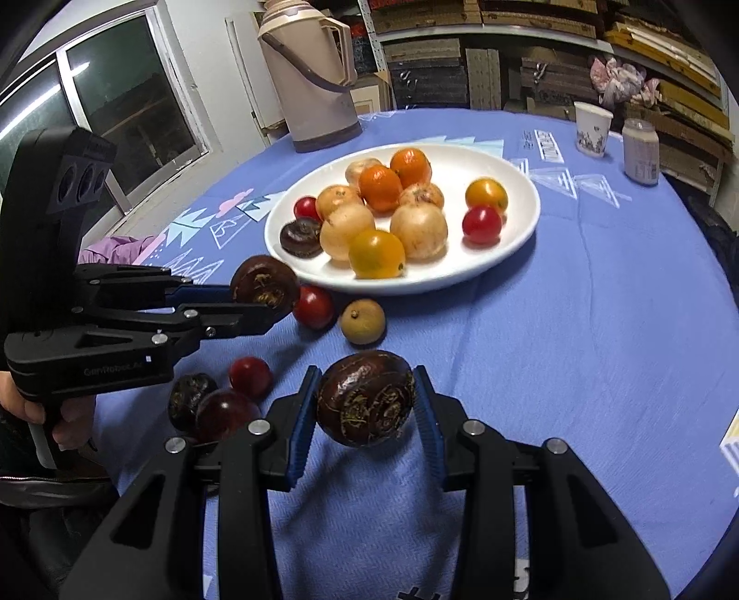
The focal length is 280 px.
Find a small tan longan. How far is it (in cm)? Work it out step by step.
Location: (363, 322)
Opposite edges: (340, 327), (385, 317)
Size in pixels = sqrt((385 - 340)**2 + (327 - 317)**2) = 46 px
Actual size ~ 2.8 cm
Distance = focal length * actual size / size in pixels = 280 * 2.8 / 46 = 17.0 cm
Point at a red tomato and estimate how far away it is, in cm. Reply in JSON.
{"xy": [314, 307], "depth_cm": 18.6}
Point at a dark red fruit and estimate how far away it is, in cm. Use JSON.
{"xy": [227, 413], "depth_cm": 13.3}
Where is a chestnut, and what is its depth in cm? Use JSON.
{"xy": [192, 397], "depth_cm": 15.9}
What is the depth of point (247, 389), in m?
0.161
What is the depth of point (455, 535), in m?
0.095
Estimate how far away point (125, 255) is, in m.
0.687
